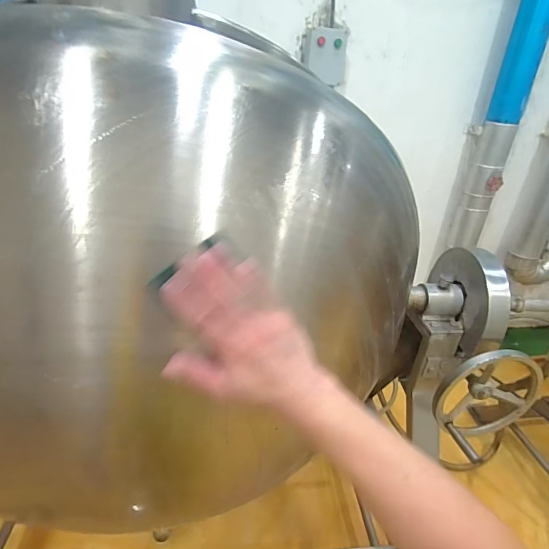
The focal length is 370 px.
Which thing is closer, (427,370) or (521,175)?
(427,370)

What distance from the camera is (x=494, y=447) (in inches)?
68.00

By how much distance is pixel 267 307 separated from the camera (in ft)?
1.21

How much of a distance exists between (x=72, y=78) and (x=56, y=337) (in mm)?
367

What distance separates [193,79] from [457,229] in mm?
1647

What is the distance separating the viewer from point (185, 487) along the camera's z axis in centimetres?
74.2

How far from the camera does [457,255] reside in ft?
2.91

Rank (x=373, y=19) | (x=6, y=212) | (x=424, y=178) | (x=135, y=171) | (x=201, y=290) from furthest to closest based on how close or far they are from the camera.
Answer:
1. (x=424, y=178)
2. (x=373, y=19)
3. (x=135, y=171)
4. (x=6, y=212)
5. (x=201, y=290)

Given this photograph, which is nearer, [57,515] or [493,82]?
[57,515]

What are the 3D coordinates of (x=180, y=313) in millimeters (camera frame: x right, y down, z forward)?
(-86, 35, 341)

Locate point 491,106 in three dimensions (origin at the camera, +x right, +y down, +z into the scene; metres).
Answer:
(0.929, -0.719, 1.593)

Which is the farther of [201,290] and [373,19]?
[373,19]

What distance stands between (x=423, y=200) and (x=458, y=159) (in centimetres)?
23.8

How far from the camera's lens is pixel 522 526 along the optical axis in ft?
4.93

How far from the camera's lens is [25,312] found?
1.707ft

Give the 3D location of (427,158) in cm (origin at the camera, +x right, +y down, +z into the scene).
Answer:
(72.8, -55.2, 177.4)

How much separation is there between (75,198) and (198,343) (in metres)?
0.32

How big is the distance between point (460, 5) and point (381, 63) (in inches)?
13.27

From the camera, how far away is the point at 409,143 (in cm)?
174.3

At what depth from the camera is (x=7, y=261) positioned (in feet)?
1.62

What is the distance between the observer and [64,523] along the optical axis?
706 millimetres

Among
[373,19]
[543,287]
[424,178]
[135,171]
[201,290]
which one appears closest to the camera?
[201,290]

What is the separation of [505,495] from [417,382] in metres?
1.16
